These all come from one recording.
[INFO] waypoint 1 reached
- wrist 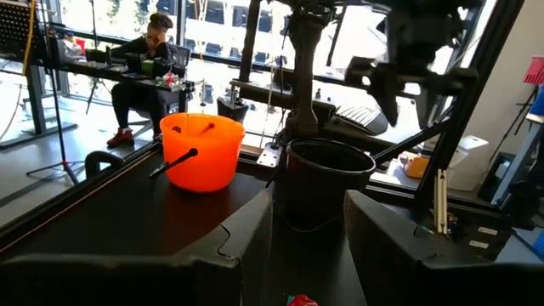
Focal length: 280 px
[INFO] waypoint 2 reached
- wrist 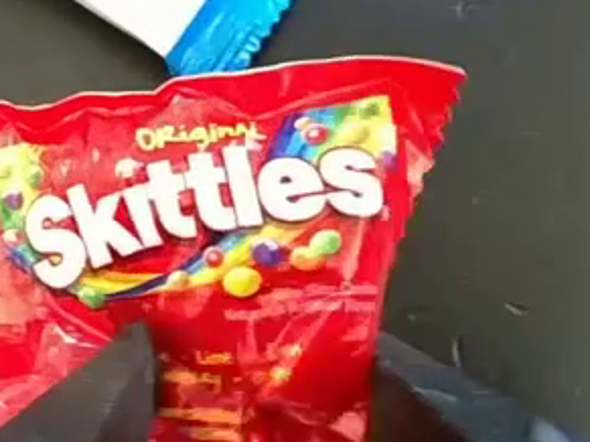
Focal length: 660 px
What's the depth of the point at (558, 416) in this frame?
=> About 0.4 feet
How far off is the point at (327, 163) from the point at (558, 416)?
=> About 0.2 feet
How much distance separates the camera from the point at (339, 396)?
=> About 0.3 feet
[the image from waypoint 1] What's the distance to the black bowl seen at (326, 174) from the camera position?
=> About 1.6 feet
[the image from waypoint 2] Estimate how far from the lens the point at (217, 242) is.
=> About 0.3 feet
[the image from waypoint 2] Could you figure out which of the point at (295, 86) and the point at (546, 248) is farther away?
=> The point at (546, 248)
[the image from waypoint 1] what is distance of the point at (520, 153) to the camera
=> About 7.9 feet
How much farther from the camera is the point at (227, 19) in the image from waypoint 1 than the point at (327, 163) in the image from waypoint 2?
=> 9.8 feet
